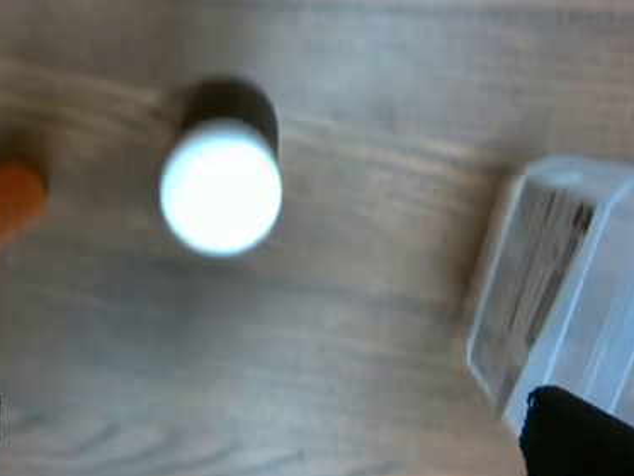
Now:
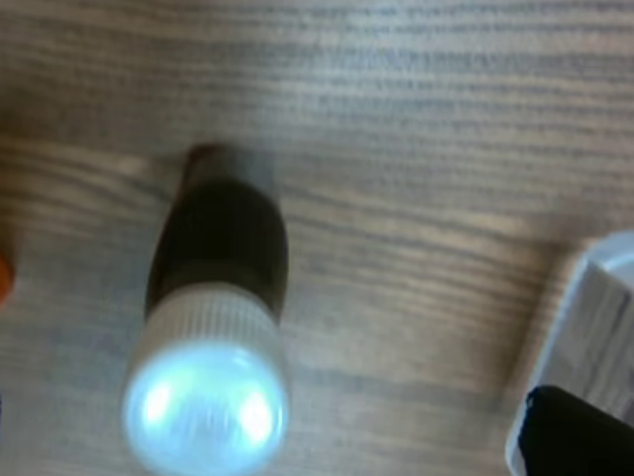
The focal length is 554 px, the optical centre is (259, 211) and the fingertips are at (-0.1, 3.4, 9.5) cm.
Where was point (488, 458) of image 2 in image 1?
[452, 362]
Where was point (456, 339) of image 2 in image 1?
[421, 253]
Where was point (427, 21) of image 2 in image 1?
out of view
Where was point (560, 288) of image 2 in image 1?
[505, 205]
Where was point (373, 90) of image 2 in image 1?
[347, 36]
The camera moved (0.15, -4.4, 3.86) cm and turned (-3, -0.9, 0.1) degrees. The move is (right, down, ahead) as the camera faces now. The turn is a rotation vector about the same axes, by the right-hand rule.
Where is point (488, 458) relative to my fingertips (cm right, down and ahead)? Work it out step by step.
In image 1: (452, 362)
Lens distortion: small
With the camera's turn undone = (452, 362) rotated by (3, 0.9, -0.1) degrees = (460, 332)
Parallax in y = 332 - 458 = -126 px
Pixels from centre = 332 - 211 = 121 px
Depth = (focal length * move down - pixels from centre * move ahead) / parallax = (554 * (-4.4) - 121 * 3.86) / (-126) = (-2437.6 - 467.06) / (-126) = -2904.66 / (-126) = 23.1 cm
Right of the camera ≈ 9.7 cm
Down from the camera ≈ 10.4 cm
From the fingertips = (right, down, depth) - fingertips = (9.7, 10.4, 23.1) - (-0.1, 3.4, 9.5) = (9.8, 7.0, 13.6) cm
Between the fingers? no
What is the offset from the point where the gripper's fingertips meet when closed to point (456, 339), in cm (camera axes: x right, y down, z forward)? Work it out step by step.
In image 1: (421, 253)
Lens distortion: small
With the camera's turn undone = (421, 253) rotated by (3, 0.9, -0.1) degrees = (430, 224)
Parallax in y = 224 - 339 = -115 px
Pixels from centre = 224 - 211 = 13 px
Depth = (focal length * move down - pixels from centre * move ahead) / parallax = (554 * (-4.4) - 13 * 3.86) / (-115) = (-2437.6 - 50.18) / (-115) = -2487.78 / (-115) = 21.6 cm
Right of the camera = (x - centre x) * depth / focal length = (456 - 259) * 21.6 / 554 = 7.7 cm
Down from the camera = (y - centre y) * depth / focal length = (339 - 211) * 21.6 / 554 = 5.0 cm
From the fingertips = (right, down, depth) - fingertips = (7.7, 5.0, 21.6) - (-0.1, 3.4, 9.5) = (7.8, 1.6, 12.1) cm
Between the fingers? no
